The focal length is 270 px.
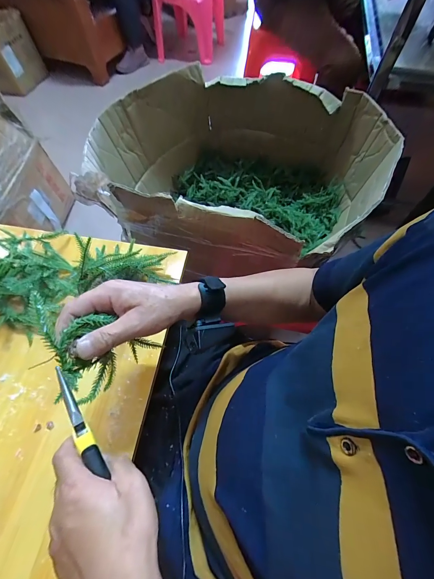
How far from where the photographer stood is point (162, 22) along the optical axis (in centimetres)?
184.8

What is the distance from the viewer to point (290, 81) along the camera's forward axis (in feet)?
2.503

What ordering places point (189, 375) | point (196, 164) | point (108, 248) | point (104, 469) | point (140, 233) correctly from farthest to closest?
point (196, 164) > point (140, 233) > point (108, 248) > point (189, 375) > point (104, 469)

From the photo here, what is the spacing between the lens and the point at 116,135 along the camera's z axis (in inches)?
32.06

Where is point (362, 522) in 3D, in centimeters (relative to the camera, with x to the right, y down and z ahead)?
(9.8, 15.6, 18.0)

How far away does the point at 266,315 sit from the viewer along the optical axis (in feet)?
1.261

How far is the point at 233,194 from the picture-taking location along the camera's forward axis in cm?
98.3

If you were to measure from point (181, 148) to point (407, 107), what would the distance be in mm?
733

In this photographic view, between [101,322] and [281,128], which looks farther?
[281,128]

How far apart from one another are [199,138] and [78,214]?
24.25 inches

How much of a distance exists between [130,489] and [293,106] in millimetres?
998

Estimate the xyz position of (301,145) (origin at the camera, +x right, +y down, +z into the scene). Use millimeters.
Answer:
(294, -503, 939)

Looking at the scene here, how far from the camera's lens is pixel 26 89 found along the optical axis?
66.68 inches

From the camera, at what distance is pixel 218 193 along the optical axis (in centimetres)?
97.6

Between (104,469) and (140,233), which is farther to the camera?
(140,233)

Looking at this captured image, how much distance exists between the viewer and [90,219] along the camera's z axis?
1.207m

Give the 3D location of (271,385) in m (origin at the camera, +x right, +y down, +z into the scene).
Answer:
(0.064, 0.113, 0.318)

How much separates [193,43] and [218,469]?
8.623 ft

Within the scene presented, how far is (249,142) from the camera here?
1.012 metres

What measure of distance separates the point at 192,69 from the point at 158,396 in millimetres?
927

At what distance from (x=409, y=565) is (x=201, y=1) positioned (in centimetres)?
254.9

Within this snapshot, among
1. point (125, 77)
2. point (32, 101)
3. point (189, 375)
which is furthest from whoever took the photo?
point (125, 77)

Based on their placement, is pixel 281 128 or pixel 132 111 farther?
pixel 281 128
